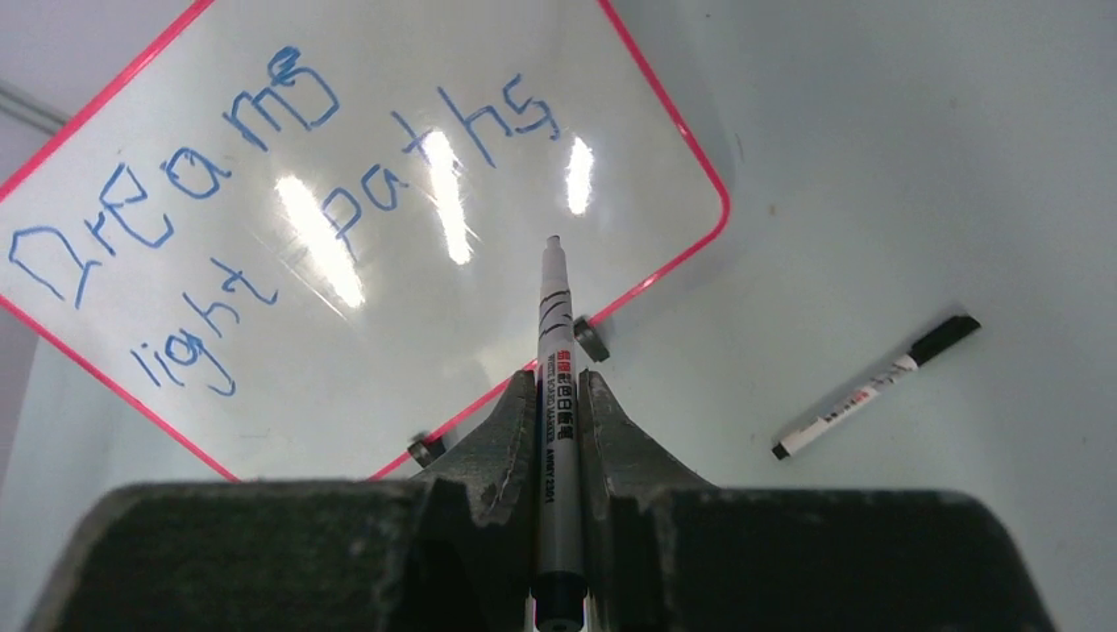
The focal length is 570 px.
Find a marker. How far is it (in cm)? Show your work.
Pixel: (959, 325)
Edge pixels: (773, 453), (971, 318)
Apparent size = sqrt((971 - 773)**2 + (453 - 318)**2) = 240 px
Physical size ~ 14.2 cm
Depth = focal length * physical size / apparent size = 570 * 14.2 / 240 = 33.7 cm
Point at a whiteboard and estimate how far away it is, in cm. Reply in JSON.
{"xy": [281, 217], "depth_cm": 35.7}
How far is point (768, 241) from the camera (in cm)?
39.9
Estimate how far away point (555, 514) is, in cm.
9.9
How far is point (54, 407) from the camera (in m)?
0.649
